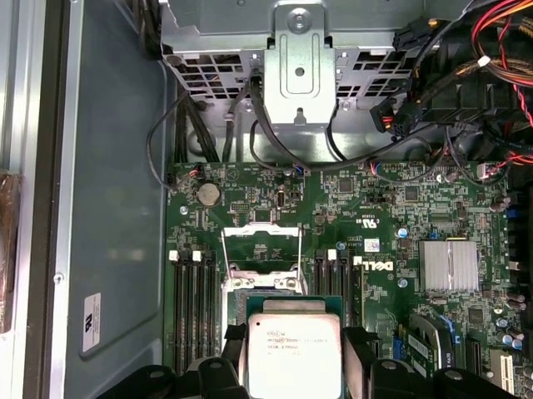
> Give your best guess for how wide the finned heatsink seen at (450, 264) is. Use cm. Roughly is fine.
5 centimeters
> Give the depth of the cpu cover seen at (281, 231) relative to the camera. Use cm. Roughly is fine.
29 centimeters
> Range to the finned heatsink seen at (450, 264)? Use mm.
276 millimeters
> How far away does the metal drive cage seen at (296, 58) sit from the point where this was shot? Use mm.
222 millimeters
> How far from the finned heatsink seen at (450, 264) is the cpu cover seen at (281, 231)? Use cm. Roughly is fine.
15 centimeters
